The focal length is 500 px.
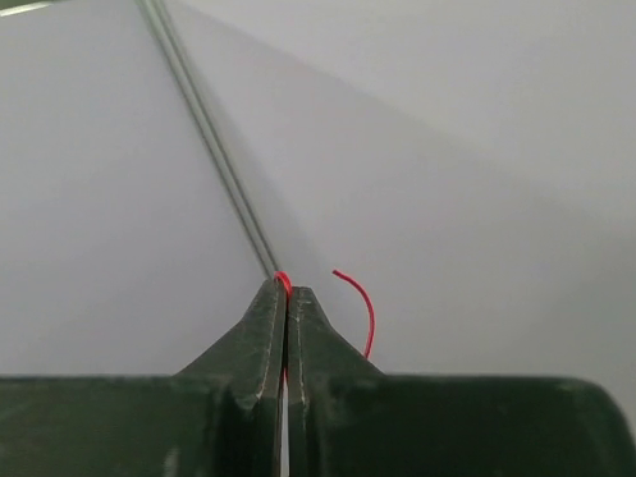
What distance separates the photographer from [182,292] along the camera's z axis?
888mm

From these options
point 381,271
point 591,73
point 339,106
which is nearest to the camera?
point 591,73

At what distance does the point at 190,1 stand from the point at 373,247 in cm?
51.6

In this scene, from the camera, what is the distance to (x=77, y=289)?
29.78 inches

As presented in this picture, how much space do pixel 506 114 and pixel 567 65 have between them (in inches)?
3.33

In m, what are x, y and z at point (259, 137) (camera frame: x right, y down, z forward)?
(-0.105, -0.179, 0.888)

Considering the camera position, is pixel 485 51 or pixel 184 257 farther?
pixel 184 257

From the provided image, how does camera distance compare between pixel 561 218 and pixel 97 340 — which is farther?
pixel 97 340

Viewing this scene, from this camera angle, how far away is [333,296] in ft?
3.217

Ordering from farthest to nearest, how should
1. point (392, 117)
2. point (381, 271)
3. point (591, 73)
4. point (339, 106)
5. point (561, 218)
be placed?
1. point (381, 271)
2. point (339, 106)
3. point (392, 117)
4. point (561, 218)
5. point (591, 73)

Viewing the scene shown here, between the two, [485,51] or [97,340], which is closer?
[485,51]

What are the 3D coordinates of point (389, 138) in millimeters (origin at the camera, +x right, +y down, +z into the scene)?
(102, -143, 722)

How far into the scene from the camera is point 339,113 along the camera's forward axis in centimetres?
75.4

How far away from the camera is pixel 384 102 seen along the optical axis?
0.698 metres

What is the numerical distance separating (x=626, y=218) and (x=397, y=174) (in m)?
0.295

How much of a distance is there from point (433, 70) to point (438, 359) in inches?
19.61

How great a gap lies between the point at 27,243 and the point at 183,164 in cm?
29.9

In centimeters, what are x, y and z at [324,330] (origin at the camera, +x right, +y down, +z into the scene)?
(0.1, 1.9, 10.4)

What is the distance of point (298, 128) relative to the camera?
0.821 meters

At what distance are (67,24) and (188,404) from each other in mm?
898

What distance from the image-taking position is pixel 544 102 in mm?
572

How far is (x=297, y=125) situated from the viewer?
0.820 metres

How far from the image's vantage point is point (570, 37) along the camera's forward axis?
0.526m
